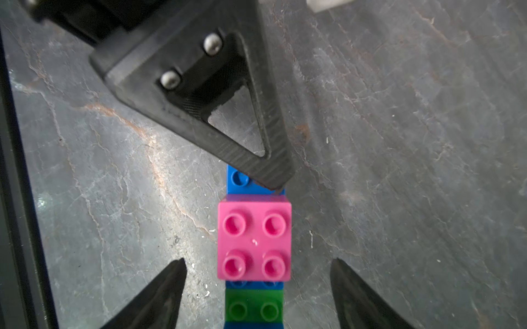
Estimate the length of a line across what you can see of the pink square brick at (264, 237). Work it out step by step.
Real span ≈ 3.1 cm
Endpoints: (218, 237), (291, 238)
Apparent span = sqrt((291 - 218)^2 + (238 - 237)^2) = 73 px
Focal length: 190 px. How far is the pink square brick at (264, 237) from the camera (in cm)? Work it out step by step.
Depth = focal length * real span / apparent span = 190 * 3.1 / 73 = 8.1 cm
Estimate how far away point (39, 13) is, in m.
0.052
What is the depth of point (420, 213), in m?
0.179
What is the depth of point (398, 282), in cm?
17.5
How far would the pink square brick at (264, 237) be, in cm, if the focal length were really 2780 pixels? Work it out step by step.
Depth = focal length * real span / apparent span = 2780 * 3.1 / 73 = 118.1 cm
